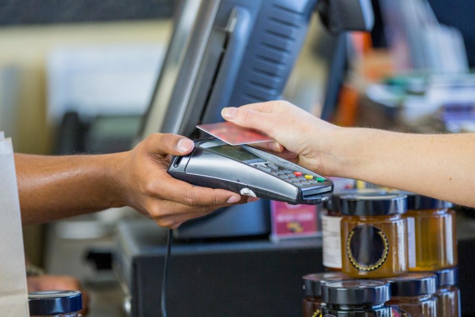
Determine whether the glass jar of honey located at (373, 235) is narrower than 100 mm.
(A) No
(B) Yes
(B) Yes
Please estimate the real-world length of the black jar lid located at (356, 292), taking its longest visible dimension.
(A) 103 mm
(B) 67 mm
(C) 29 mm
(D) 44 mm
(B) 67 mm
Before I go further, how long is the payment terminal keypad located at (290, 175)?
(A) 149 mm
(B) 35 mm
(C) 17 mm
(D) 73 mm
(D) 73 mm
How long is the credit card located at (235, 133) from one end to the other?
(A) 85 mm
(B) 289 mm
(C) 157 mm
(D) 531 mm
(A) 85 mm
